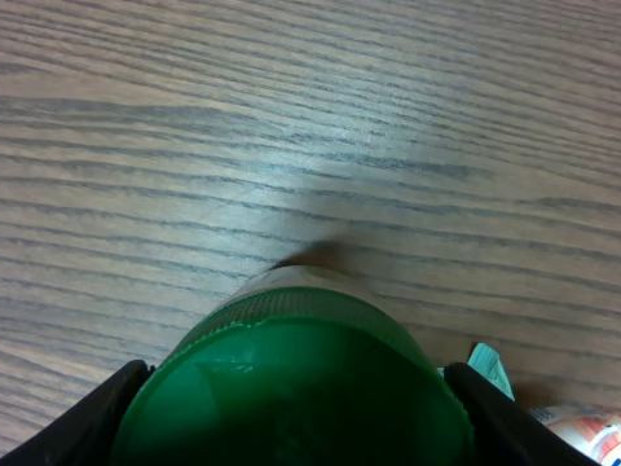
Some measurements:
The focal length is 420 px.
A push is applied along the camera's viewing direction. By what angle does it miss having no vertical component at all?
roughly 85°
